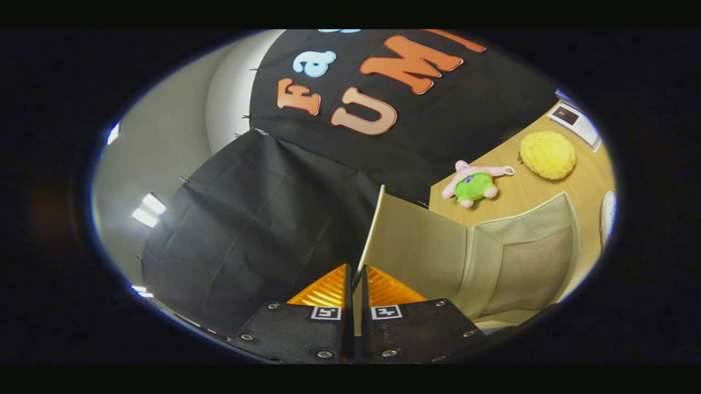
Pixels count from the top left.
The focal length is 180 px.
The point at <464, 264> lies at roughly 21.1 centimeters from the camera.
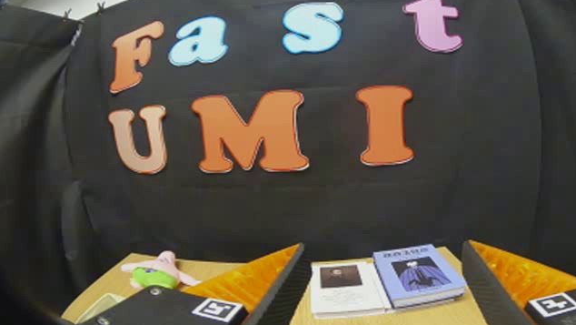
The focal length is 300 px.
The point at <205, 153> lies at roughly 98.2 centimeters from the camera.
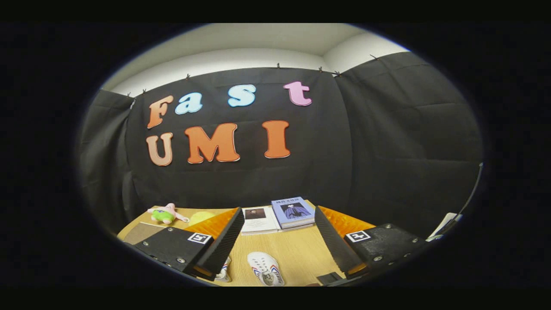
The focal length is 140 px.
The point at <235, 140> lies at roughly 86.9 centimeters from the camera.
